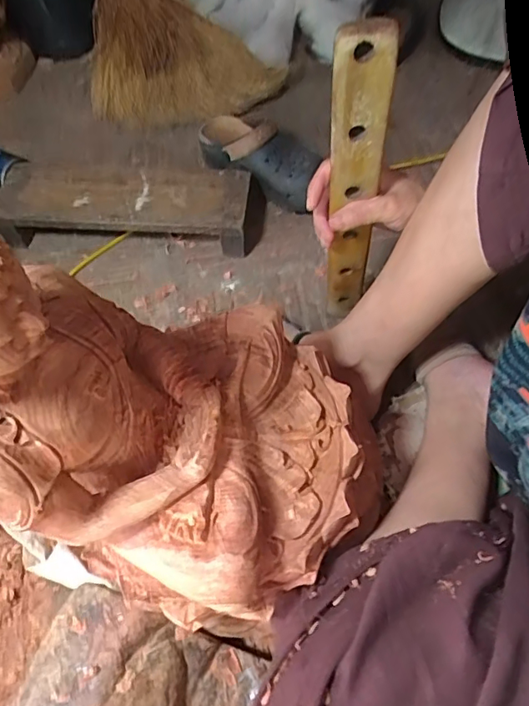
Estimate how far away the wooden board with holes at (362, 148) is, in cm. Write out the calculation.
Edges: (369, 18), (342, 315)
Physical size ≈ 26.6 cm
Apparent size = sqrt((369 - 342)^2 + (315 - 18)^2) = 298 px
Focal length ≈ 510 px
Depth = focal length * physical size / apparent size = 510 * 26.6 / 298 = 45.5 cm
